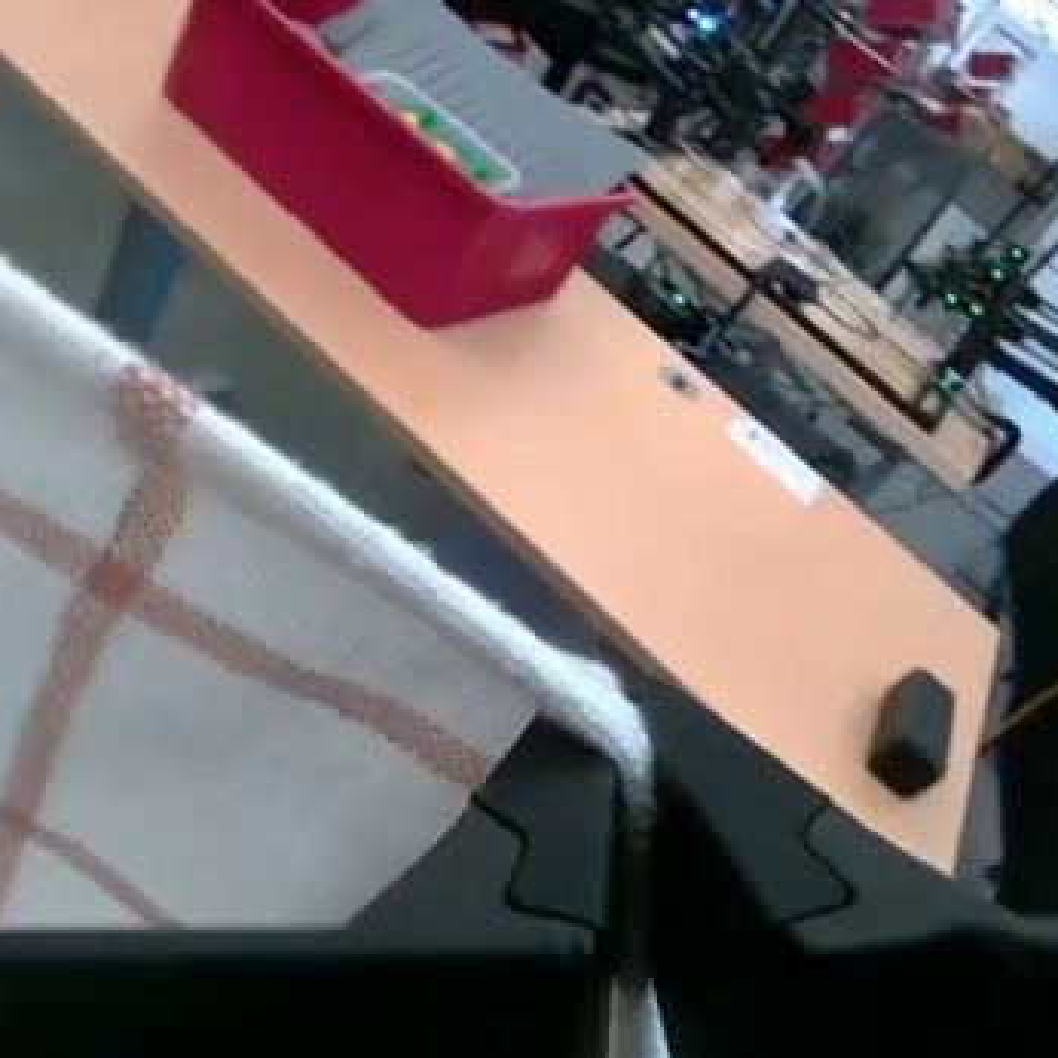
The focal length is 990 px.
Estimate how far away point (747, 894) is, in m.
0.06
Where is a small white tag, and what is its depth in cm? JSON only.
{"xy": [750, 432], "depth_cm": 178.0}
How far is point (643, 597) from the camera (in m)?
1.22
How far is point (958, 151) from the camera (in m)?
3.12
